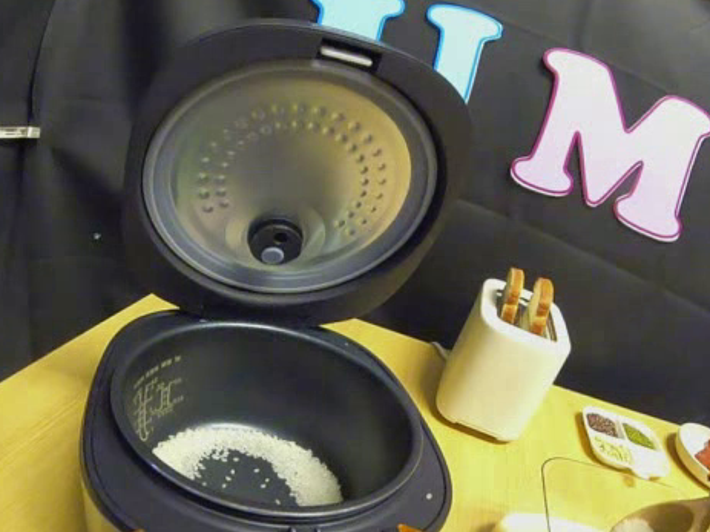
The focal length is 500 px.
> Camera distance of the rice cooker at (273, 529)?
approx. 0.206 m
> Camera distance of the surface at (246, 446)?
approx. 0.383 m
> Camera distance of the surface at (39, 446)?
approx. 0.352 m
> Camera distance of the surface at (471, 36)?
approx. 0.758 m
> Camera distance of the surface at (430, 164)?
approx. 0.341 m
